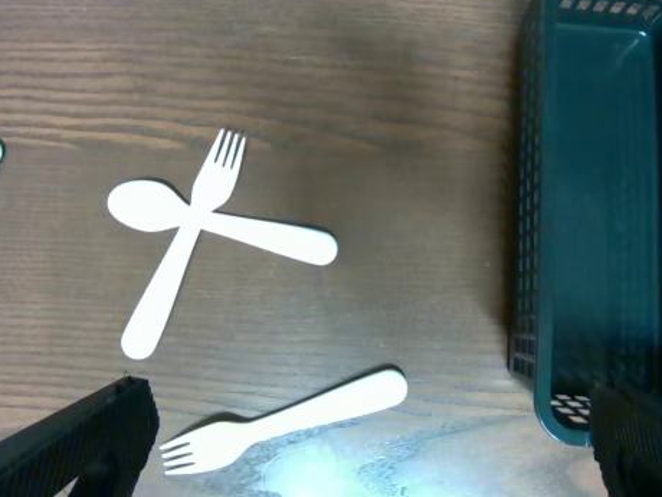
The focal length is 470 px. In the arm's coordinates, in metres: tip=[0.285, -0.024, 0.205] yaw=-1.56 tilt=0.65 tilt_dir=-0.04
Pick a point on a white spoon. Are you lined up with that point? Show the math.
White spoon: pixel (147, 206)
Where the gripper would land, going straight down: (350, 352)
Error right in the picture ≈ -0.140 m
Error up in the picture ≈ 0.097 m
Picture right, in the arm's axes = (cos(yaw), sin(yaw)) = (cos(-1.56), sin(-1.56)) = (0.011, -1.000)
Picture up, in the arm's axes = (-sin(yaw), cos(yaw)) = (1.000, 0.011)
Move = error right × picture right + error up × picture up = -0.140 × (0.011, -1.000) + 0.097 × (1.000, 0.011) = (0.095, 0.141) m
Target = tip + move = (0.285, -0.024) + (0.095, 0.141) = (0.380, 0.117) m
Length of the move = √(0.095² + 0.141²) = 0.170 m
Lined up (within 0.02 m)? 0.170 ≥ 0.02, so no
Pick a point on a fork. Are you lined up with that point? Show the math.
Fork: pixel (207, 448)
Where the gripper would land, going straight down: (350, 352)
Error right in the picture ≈ -0.089 m
Error up in the picture ≈ -0.059 m
Picture right, in the arm's axes = (cos(yaw), sin(yaw)) = (cos(-1.56), sin(-1.56)) = (0.011, -1.000)
Picture up, in the arm's axes = (-sin(yaw), cos(yaw)) = (1.000, 0.011)
Move = error right × picture right + error up × picture up = -0.089 × (0.011, -1.000) + (-0.059) × (1.000, 0.011) = (-0.060, 0.088) m
Target = tip + move = (0.285, -0.024) + (-0.060, 0.088) = (0.225, 0.064) m
Length of the move = √((-0.060)² + 0.088²) = 0.107 m
Lined up (within 0.02 m)? 0.107 ≥ 0.02, so no
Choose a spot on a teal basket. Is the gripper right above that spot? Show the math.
Teal basket: pixel (652, 303)
Where the gripper would land, going straight down: (350, 352)
Error right in the picture ≈ 0.205 m
Error up in the picture ≈ 0.034 m
Picture right, in the arm's axes = (cos(yaw), sin(yaw)) = (cos(-1.56), sin(-1.56)) = (0.011, -1.000)
Picture up, in the arm's axes = (-sin(yaw), cos(yaw)) = (1.000, 0.011)
Move = error right × picture right + error up × picture up = 0.205 × (0.011, -1.000) + 0.034 × (1.000, 0.011) = (0.036, -0.205) m
Target = tip + move = (0.285, -0.024) + (0.036, -0.205) = (0.321, -0.229) m
Length of the move = √(0.036² + (-0.205)²) = 0.208 m
Lined up (within 0.02 m)? 0.208 ≥ 0.02, so no
